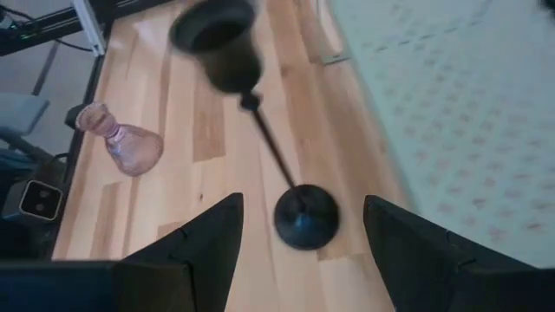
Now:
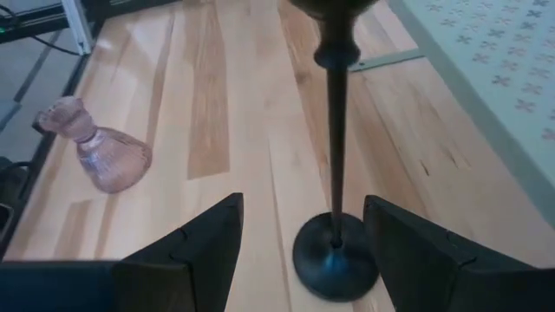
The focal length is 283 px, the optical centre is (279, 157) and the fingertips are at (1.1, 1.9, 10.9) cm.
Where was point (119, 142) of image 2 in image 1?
[137, 136]
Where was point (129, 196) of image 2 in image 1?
[148, 178]
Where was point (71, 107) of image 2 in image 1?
[99, 111]
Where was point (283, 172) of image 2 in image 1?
[268, 155]
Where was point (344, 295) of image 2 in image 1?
[311, 245]
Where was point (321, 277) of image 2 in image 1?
[294, 234]
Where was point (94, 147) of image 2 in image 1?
[118, 141]
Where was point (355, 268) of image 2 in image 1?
[318, 224]
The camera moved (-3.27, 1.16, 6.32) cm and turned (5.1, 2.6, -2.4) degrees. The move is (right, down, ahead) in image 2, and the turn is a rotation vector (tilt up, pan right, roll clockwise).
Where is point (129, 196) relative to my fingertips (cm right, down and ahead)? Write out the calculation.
Match in image 1: (148, 178)
Lens distortion: small
Without the rotation = (148, 178) rotated by (-5.1, -2.6, 2.4) degrees = (129, 198)
Disparity in y = 198 - 196 = 2 px, too small to triangulate
Estimated depth ≈ 28.8 cm
Right of the camera ≈ -15.4 cm
Down from the camera ≈ 3.9 cm
From the fingertips = (right, down, depth) - fingertips = (-15.4, 3.9, 28.8) - (1.1, 1.9, 10.9) = (-16.5, 2.0, 17.9) cm
If I closed now, would that point be between the fingertips? no
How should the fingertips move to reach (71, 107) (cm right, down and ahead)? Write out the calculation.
Match in image 1: (99, 111)
Lens distortion: small
Without the rotation = (99, 111) rotated by (-5.1, -2.6, 2.4) degrees = (84, 128)
Disparity in y = 128 - 107 = 21 px
Pixels from centre = 128 - 157 = -29 px
Depth = (focal length * move down - pixels from centre * move ahead) / disparity = (283 * 1.16 - (-29) * 6.32) / 21 = (328.28 - (-183.28)) / 21 = 511.56 / 21 = 24.4 cm
Right of the camera ≈ -18.2 cm
Down from the camera ≈ -4.4 cm
From the fingertips = (right, down, depth) - fingertips = (-18.2, -4.4, 24.4) - (1.1, 1.9, 10.9) = (-19.3, -6.3, 13.5) cm
If I closed now, would that point be between the fingertips? no
